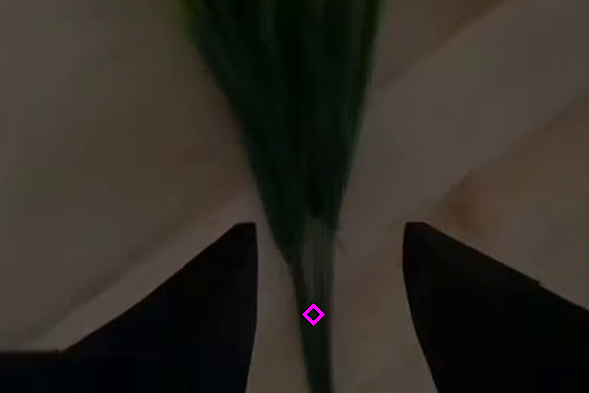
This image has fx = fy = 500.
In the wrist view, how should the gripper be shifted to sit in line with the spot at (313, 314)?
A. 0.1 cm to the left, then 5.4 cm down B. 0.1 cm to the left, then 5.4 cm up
A. 0.1 cm to the left, then 5.4 cm down
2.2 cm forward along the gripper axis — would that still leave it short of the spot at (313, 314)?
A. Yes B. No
A. Yes
